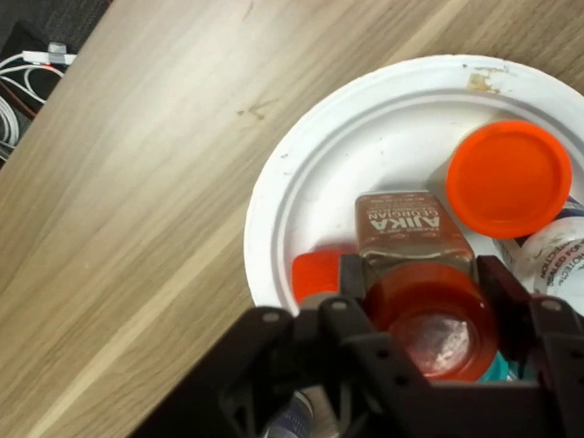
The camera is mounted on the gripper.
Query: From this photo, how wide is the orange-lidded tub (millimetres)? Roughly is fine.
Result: 50 mm.
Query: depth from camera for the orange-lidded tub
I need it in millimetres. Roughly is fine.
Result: 190 mm.
